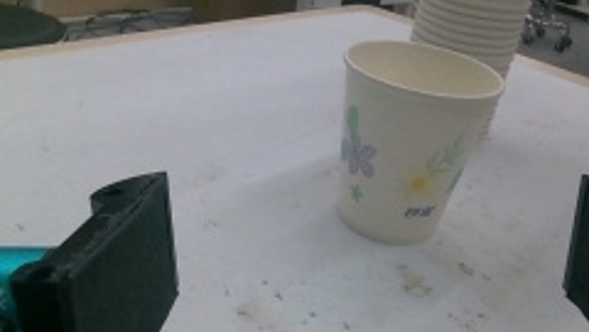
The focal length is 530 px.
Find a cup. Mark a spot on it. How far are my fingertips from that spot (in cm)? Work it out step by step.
Where the fingertips would meet: pixel (369, 234), depth ≈ 11.4 cm
Cup: pixel (401, 143), depth ≈ 22.5 cm
Ahead = object depth − fingertip depth = 22.5 − 11.4 = 11.1 cm
Right of the fingertips ≈ 2.3 cm
Down from the fingertips ≈ -3.1 cm
Distance = √(ahead² + right² + down²) = √(11.1² + 2.3² + (-3.1)²) = 11.8 cm
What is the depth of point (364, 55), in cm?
25.5
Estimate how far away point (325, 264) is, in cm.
24.1
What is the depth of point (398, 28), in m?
0.63
